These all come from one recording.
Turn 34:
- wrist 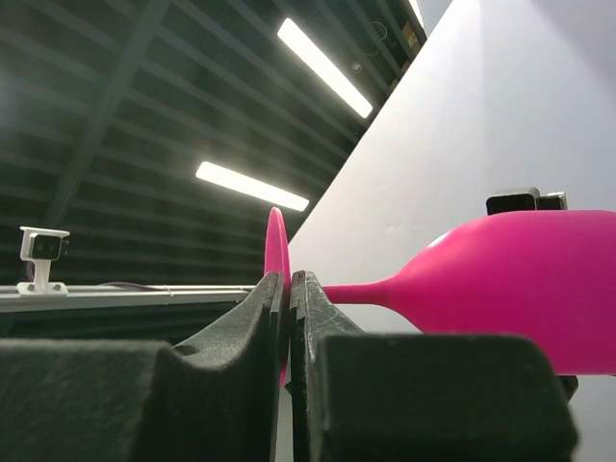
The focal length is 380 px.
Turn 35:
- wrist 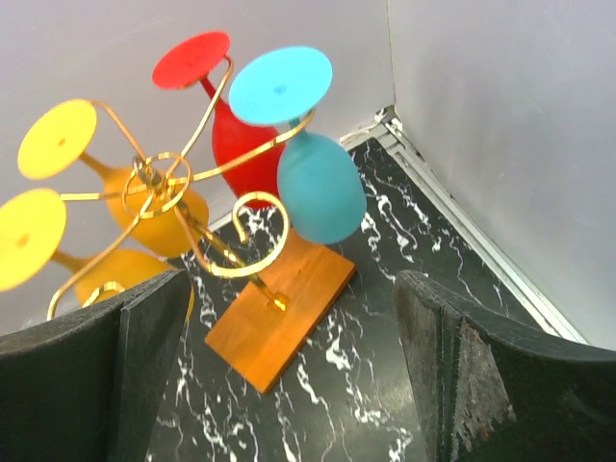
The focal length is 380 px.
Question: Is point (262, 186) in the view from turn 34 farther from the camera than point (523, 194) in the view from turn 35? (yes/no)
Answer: Yes

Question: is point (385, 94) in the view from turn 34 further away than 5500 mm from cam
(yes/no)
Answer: No

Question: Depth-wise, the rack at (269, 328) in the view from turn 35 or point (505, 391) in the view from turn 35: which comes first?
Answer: Point (505, 391) in the view from turn 35

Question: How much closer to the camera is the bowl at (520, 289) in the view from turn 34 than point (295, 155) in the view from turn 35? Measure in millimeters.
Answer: 159 mm

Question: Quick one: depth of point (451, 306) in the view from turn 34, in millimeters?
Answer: 162 mm

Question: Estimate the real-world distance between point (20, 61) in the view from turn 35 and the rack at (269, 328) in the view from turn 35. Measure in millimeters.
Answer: 419 mm

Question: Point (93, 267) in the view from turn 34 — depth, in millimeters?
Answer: 2108 mm

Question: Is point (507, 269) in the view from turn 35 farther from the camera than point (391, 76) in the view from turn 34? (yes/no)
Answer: No

